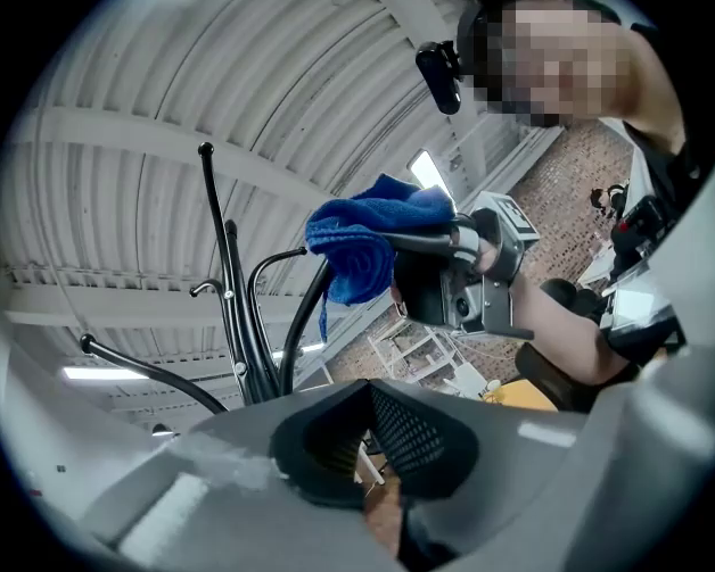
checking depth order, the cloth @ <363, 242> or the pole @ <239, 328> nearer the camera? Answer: the cloth
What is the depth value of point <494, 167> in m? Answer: 2.13 metres
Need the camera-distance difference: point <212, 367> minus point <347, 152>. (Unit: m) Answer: 1.20 metres
